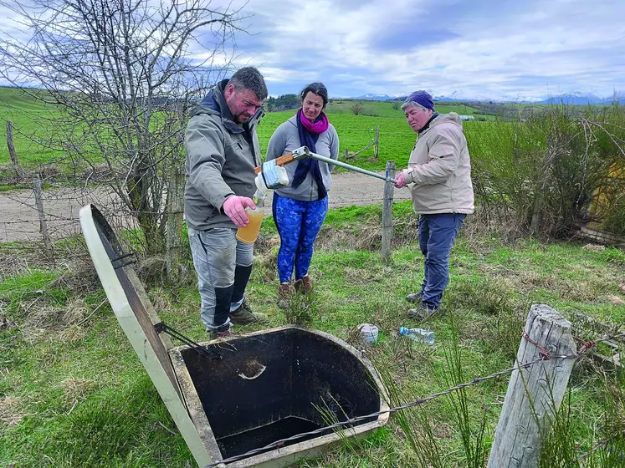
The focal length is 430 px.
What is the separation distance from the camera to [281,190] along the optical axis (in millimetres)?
3877

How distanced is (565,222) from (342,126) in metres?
25.4

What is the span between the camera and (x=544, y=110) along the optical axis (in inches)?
276

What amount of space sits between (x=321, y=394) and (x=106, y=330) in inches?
80.4

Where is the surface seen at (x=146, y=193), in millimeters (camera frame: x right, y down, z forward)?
(-1775, -435, 4613)

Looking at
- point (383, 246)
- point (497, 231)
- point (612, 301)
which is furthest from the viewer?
point (497, 231)

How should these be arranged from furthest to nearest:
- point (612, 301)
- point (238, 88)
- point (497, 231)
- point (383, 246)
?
point (497, 231)
point (383, 246)
point (612, 301)
point (238, 88)

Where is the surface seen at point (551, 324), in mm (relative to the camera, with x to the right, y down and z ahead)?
(735, 279, 1322)

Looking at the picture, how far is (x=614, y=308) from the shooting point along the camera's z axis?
4.41 metres

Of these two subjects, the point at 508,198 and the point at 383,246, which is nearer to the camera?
the point at 383,246

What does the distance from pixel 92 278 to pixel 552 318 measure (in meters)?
4.36

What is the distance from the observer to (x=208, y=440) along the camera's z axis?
2121mm

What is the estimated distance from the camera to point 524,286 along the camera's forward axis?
5004 mm

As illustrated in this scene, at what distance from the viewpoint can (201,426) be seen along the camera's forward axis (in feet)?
7.23

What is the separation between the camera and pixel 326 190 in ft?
13.3

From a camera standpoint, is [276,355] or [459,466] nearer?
[459,466]

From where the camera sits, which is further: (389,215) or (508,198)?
(508,198)

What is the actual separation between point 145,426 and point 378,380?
143 cm

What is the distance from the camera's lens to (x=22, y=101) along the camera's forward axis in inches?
169

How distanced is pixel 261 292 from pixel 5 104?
131 inches

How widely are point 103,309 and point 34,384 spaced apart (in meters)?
1.09

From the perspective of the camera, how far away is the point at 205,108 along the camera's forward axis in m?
2.89

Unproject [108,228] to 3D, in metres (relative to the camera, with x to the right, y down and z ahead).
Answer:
(-1.26, -0.03, 2.65)
